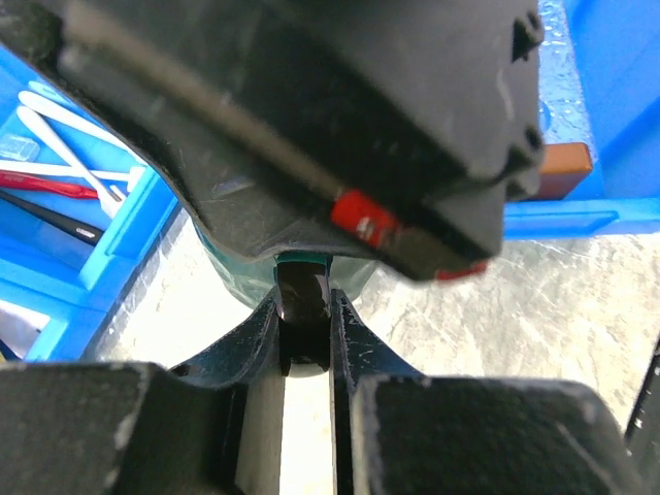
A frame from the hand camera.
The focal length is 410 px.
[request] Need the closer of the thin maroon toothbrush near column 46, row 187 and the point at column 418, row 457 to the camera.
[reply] The point at column 418, row 457 is nearer the lens.
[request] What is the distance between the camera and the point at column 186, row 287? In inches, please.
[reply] Close to 12.9 inches.
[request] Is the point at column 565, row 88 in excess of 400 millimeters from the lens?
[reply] No.
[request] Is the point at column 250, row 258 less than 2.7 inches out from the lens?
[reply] No.
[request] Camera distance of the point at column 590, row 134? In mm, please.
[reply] 249 millimeters from the camera.
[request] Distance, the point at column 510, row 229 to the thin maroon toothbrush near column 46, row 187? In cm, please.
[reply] The distance is about 38.5 centimeters.
